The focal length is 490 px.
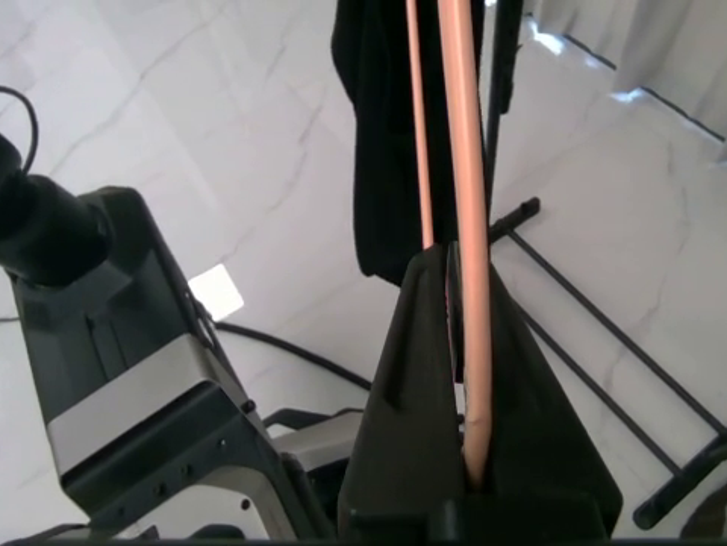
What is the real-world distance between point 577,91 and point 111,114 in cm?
157.8

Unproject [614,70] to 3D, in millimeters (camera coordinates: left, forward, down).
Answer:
(-828, 1545, -668)

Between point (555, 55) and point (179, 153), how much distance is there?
50.96 inches

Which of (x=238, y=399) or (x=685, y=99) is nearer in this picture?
(x=238, y=399)

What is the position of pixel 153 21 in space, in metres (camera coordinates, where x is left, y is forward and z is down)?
(0.826, 2.014, -0.996)

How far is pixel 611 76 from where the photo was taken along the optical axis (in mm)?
1537

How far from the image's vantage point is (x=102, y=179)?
1.603m

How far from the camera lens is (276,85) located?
172.7 centimetres

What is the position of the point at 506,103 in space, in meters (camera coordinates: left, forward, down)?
(-0.279, 0.931, -0.328)

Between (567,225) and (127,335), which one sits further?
(567,225)

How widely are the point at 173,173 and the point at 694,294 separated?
1.521 meters

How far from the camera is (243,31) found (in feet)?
6.257

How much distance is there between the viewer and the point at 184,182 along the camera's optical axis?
1.554m

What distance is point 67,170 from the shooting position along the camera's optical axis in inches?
64.94

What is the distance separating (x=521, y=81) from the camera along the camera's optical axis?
1.599 meters

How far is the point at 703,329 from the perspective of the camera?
1112 millimetres

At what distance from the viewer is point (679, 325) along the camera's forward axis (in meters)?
1.127

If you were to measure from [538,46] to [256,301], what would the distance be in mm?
1287

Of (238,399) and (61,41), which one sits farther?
(61,41)

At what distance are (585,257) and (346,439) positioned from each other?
31.62 inches

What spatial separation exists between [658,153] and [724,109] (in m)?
0.195

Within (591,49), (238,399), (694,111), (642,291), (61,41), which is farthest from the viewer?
(61,41)

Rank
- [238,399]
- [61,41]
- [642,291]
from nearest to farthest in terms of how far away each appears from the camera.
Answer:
[238,399], [642,291], [61,41]
